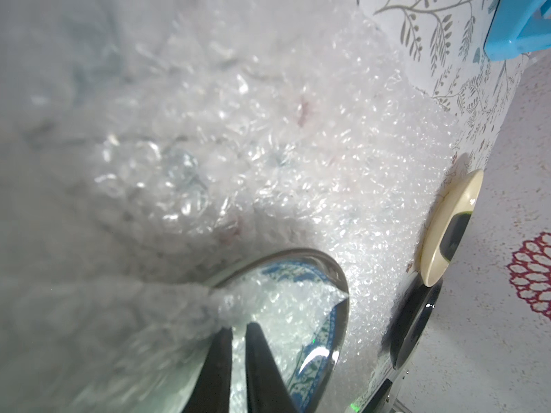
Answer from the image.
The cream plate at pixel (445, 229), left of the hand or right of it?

Going by the photo, right.

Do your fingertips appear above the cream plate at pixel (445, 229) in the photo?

No.

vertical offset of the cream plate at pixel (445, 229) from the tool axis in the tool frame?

Move 6.0 centimeters down.

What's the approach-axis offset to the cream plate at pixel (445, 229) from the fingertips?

16.7 centimeters forward.

